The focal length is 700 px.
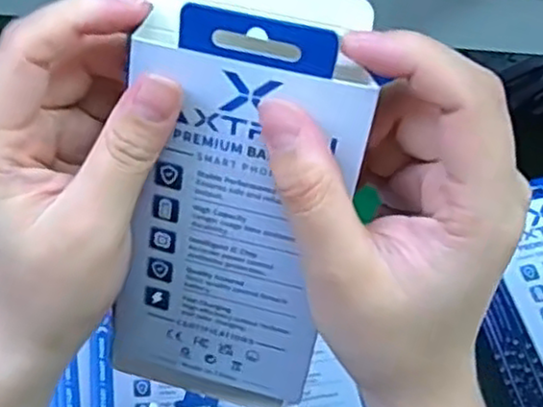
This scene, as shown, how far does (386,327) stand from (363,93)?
0.238ft

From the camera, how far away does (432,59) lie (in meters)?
0.198

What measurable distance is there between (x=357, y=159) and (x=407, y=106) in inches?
0.91

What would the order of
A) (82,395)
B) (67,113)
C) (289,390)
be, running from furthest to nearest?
1. (82,395)
2. (289,390)
3. (67,113)

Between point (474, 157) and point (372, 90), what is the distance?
3.6cm

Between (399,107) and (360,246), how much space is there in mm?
46

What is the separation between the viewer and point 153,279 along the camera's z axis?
263mm

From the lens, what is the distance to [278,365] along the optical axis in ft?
0.893

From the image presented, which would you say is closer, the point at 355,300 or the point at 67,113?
the point at 355,300

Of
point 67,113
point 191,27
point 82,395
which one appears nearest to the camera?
point 191,27

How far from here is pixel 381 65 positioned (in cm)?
20.4

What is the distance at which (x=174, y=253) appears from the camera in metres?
0.255

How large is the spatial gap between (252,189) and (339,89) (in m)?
0.046

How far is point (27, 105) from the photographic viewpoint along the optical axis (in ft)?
0.714

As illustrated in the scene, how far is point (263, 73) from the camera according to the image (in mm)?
213

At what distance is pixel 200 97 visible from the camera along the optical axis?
0.727 feet

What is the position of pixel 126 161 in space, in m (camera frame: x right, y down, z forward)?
(-0.046, -0.013, 0.219)

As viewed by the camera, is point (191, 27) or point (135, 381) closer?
point (191, 27)

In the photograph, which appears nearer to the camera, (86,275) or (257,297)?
(86,275)

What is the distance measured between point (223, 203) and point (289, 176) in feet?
0.129

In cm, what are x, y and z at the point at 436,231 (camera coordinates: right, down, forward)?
(4.9, 0.8, 21.4)

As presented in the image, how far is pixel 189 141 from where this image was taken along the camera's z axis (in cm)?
23.0

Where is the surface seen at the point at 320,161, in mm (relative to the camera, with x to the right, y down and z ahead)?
(14, -12, 207)
